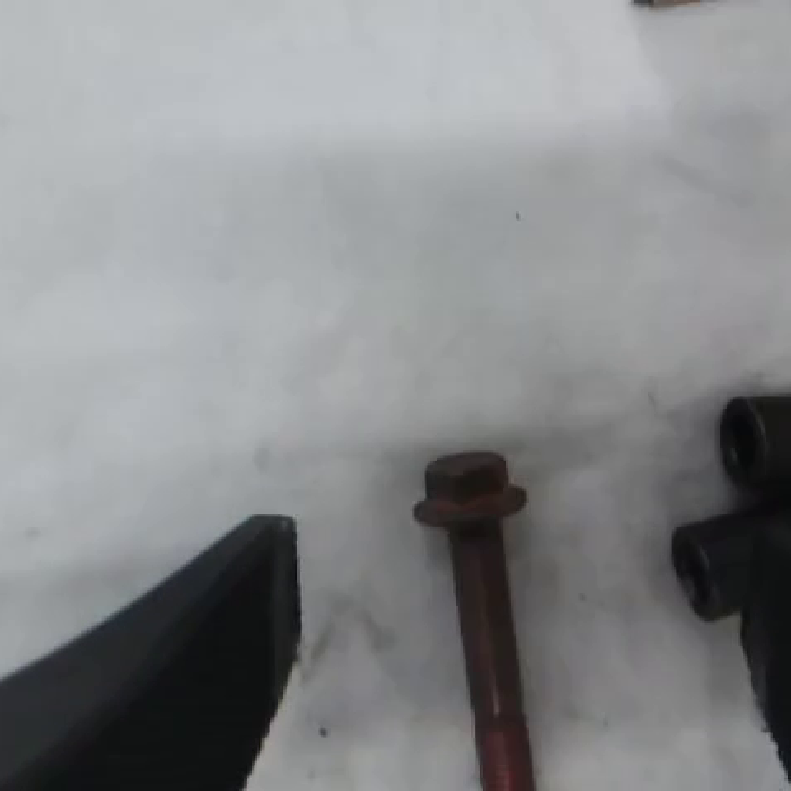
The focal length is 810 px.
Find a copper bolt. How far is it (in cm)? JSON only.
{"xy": [482, 633], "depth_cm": 14.5}
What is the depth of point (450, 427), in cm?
15.8
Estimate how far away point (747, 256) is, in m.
0.17
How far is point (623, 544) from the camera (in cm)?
16.3
